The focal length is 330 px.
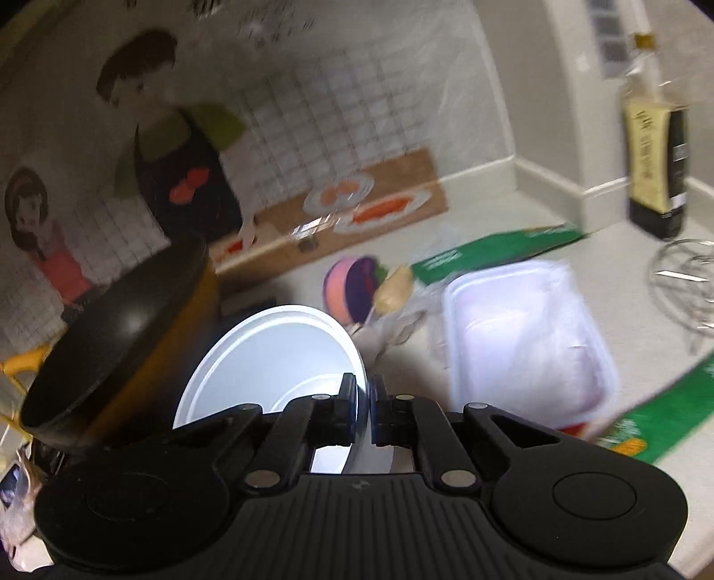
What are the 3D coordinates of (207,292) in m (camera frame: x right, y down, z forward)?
(-0.153, -0.013, 0.312)

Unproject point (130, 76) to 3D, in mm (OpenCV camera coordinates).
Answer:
(-369, -367, 346)

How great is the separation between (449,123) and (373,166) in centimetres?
14.6

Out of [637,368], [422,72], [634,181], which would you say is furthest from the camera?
[422,72]

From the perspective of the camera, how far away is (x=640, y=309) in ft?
0.825

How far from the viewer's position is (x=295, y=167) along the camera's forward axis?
0.487 m

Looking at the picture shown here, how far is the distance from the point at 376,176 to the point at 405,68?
186mm

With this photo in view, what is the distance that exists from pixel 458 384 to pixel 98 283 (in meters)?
0.698

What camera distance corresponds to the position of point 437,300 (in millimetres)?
313

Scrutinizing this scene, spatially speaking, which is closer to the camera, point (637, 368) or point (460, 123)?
point (637, 368)

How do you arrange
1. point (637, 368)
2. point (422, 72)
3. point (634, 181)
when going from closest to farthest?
point (637, 368)
point (634, 181)
point (422, 72)

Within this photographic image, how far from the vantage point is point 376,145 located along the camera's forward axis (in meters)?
0.483

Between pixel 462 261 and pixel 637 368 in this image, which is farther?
pixel 462 261

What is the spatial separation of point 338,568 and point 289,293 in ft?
1.631

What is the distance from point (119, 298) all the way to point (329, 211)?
0.363 metres

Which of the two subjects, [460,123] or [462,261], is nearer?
[462,261]

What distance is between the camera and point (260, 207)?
20.25 inches

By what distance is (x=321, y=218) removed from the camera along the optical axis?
0.537 m

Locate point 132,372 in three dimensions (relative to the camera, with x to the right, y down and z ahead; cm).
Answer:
(-16.9, 5.0, 20.4)

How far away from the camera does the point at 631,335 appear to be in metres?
0.237

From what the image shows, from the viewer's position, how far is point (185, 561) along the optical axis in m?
0.033

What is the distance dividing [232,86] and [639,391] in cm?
61.5

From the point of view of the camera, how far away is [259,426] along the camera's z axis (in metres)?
0.082
